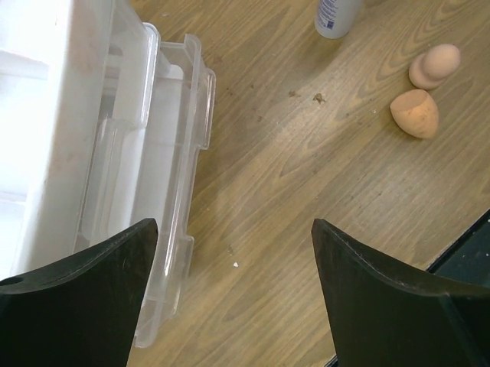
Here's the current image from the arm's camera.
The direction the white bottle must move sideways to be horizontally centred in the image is left.
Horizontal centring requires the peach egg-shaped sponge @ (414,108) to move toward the left.
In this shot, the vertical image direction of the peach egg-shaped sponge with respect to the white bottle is down.
